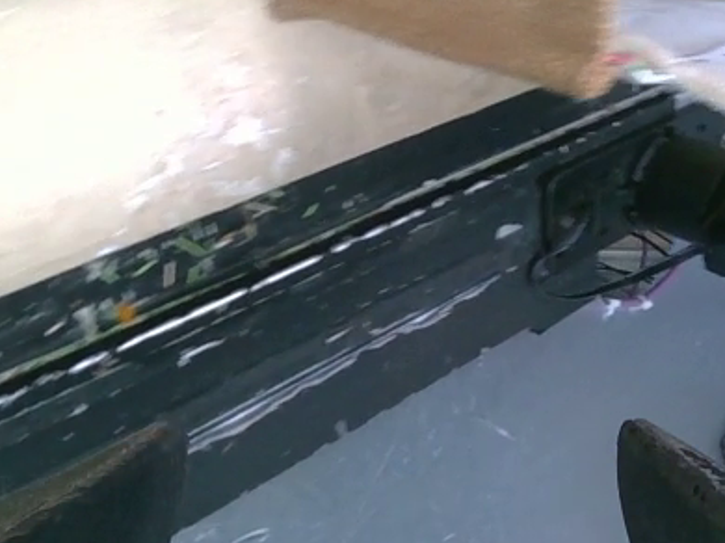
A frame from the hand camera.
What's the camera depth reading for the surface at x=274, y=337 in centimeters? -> 35.4
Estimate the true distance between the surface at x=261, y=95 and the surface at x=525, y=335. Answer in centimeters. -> 24.6
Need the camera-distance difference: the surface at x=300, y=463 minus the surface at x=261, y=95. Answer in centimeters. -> 8.5
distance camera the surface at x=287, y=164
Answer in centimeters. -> 32.8
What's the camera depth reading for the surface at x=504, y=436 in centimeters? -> 50.2
